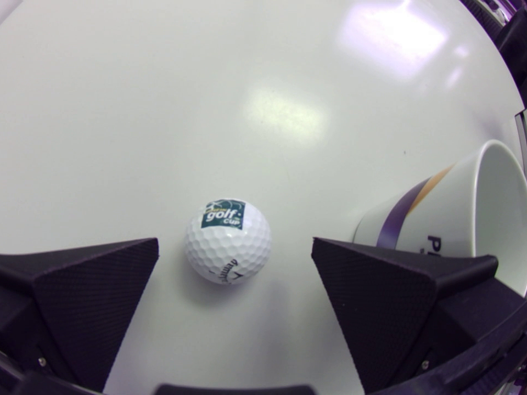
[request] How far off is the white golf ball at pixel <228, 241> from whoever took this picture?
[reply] The range from the camera to the white golf ball at pixel <228, 241> is 10 cm.
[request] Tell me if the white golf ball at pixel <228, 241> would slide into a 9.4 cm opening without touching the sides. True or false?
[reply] True
